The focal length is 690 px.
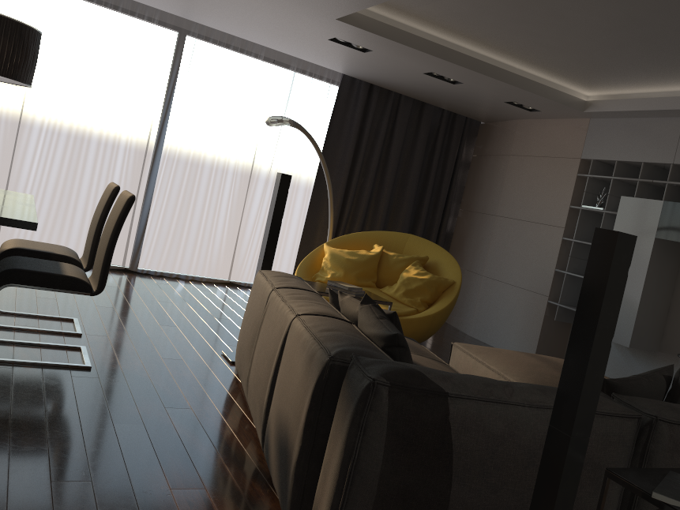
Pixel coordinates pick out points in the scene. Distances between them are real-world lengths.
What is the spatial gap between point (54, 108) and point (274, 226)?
10.6 ft

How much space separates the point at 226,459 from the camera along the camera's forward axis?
3.05 meters

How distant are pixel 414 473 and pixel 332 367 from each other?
0.46 m

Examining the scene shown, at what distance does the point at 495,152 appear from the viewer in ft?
26.2

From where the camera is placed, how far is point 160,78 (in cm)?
711

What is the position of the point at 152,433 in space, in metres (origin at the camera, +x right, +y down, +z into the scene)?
(-0.82, 0.78, 3.20)

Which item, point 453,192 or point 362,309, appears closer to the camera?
point 362,309

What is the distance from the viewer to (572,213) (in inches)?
260

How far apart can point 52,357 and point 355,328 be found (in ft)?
6.33

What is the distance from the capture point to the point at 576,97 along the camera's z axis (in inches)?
246

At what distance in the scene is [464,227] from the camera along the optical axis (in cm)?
842

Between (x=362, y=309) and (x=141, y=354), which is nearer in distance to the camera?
(x=362, y=309)

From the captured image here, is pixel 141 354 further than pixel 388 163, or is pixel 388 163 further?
pixel 388 163

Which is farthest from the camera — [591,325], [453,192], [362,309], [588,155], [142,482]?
[453,192]

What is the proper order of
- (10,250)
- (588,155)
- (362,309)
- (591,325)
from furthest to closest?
(588,155)
(10,250)
(362,309)
(591,325)

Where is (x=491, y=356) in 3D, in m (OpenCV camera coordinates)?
(0.98, 0.66, 4.45)

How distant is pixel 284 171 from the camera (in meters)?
7.87

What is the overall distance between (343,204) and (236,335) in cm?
288

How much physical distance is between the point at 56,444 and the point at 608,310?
221cm

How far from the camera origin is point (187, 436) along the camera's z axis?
323 cm

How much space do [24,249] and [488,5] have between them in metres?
3.29

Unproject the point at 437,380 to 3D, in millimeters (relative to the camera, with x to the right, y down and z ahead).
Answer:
(313, 404, 2213)

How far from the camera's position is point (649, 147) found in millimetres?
5777
